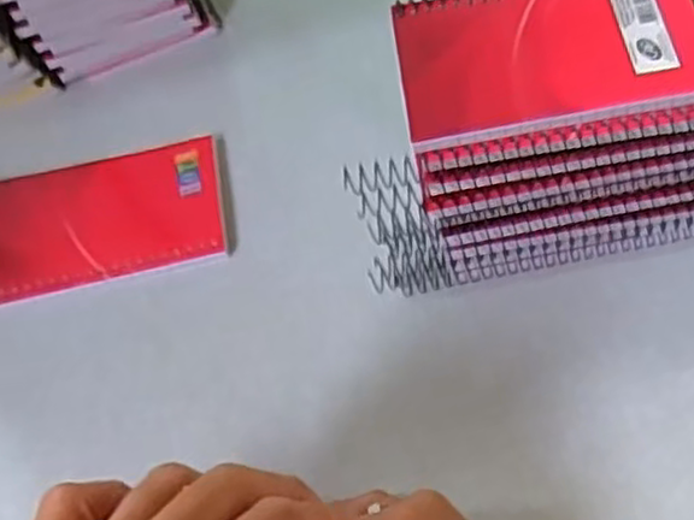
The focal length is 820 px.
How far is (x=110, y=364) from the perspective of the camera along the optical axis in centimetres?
41.4

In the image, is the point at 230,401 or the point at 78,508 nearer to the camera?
the point at 78,508

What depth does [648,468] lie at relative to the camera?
33.1cm

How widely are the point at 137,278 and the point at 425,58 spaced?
0.188m

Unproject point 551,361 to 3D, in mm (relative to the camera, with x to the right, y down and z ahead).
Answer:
(93, 46, 363)

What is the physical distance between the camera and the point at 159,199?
0.459 meters

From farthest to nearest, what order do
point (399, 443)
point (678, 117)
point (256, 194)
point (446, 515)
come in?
point (256, 194) → point (399, 443) → point (678, 117) → point (446, 515)

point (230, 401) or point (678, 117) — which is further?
point (230, 401)

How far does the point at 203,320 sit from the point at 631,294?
208mm

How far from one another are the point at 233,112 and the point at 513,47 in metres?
0.193

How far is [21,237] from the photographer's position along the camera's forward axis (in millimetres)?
463

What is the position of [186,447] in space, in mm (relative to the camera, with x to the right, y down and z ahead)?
(-70, 84, 376)

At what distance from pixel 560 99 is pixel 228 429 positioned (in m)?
0.205

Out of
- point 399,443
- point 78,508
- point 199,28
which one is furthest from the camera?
point 199,28

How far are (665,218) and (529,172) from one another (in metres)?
0.082

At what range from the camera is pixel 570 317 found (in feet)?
1.220

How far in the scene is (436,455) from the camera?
354 mm

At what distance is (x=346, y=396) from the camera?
377 millimetres

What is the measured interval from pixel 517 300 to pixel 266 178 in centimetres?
15.6

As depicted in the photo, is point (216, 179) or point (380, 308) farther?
point (216, 179)

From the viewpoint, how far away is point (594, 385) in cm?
35.4

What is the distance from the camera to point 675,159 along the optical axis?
33.6 cm

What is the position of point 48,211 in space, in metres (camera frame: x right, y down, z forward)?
(-0.154, -0.024, 0.467)
